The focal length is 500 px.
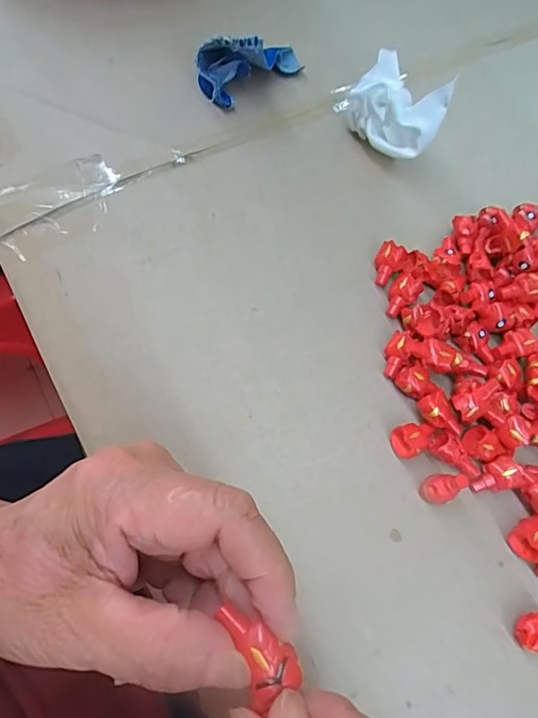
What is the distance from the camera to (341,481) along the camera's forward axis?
25.6 cm

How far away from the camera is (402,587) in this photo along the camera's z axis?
9.40 inches

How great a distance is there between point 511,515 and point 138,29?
0.424 metres

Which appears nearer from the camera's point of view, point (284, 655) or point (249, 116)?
point (284, 655)

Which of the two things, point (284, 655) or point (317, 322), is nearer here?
point (284, 655)

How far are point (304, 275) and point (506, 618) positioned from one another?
0.667 feet

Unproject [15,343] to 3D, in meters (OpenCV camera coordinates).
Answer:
(-0.308, -0.019, 0.610)

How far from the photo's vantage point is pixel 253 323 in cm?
28.3

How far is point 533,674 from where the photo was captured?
0.749ft

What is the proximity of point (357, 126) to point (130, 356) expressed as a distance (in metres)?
0.205

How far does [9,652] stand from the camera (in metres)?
0.153

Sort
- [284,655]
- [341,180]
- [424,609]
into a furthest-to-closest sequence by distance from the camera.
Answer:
[341,180]
[424,609]
[284,655]

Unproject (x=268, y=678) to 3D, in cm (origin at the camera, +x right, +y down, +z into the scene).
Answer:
(0.0, 9.3, 14.6)

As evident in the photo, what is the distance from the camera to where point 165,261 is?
293 mm

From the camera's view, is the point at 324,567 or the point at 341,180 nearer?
the point at 324,567

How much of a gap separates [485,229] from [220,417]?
197mm

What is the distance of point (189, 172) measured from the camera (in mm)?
317

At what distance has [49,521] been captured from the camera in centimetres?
15.5

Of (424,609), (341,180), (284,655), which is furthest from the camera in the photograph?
(341,180)

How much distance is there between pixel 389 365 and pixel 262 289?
0.084 m

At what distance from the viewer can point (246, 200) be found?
0.309 meters

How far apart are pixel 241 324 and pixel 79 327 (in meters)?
0.089

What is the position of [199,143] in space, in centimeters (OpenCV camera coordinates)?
(-4.5, -13.9, 32.4)
